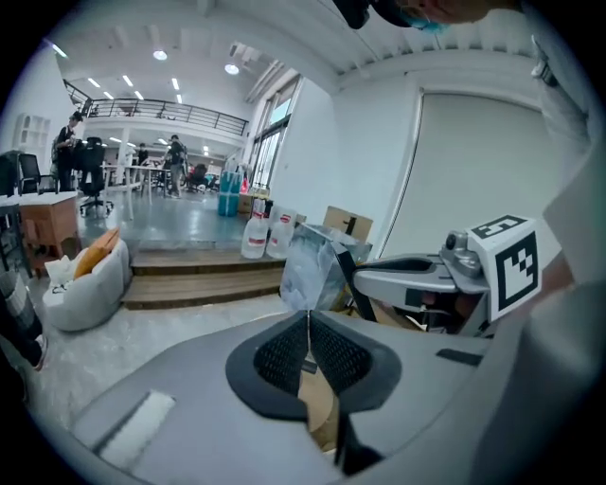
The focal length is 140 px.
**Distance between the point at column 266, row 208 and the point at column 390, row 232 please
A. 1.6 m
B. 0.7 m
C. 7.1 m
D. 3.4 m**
A

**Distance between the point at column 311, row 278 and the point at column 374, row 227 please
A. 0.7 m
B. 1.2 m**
A

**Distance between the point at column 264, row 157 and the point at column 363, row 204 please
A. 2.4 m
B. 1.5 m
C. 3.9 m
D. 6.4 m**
C

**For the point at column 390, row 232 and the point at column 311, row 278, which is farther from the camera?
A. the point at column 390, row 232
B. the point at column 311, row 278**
A

